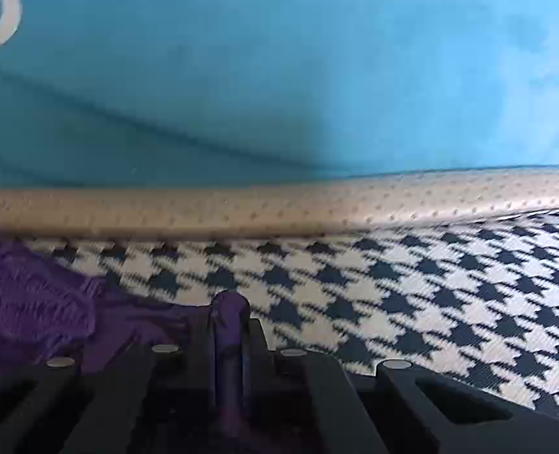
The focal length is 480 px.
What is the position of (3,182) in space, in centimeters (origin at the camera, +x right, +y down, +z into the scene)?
(-15.1, -2.4, 23.3)

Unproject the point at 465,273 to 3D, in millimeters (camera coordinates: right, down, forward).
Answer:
(91, 23, 221)

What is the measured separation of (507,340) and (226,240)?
0.453 ft

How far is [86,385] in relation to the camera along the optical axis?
77 millimetres

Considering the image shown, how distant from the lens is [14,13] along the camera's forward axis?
20.5 centimetres

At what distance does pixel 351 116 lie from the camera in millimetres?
259

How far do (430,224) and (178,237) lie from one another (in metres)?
0.133

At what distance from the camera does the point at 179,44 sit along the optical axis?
0.229 metres

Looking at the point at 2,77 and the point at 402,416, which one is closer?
the point at 402,416

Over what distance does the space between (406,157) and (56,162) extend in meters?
0.196

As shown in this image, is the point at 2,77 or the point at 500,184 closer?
the point at 2,77

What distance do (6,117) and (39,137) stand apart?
2.2 cm

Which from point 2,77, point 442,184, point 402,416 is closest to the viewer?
point 402,416

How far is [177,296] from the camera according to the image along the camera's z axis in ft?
0.637

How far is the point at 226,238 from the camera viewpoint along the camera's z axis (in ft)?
0.757

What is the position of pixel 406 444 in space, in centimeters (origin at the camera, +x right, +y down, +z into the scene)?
(2.1, 3.4, 6.9)

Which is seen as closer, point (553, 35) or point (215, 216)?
point (215, 216)

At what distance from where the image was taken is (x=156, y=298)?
189mm

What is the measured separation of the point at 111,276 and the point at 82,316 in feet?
0.127

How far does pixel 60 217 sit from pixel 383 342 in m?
0.161

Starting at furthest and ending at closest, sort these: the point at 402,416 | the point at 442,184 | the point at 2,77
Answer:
the point at 442,184, the point at 2,77, the point at 402,416

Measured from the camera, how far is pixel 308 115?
0.254 m

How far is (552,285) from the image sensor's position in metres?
0.216
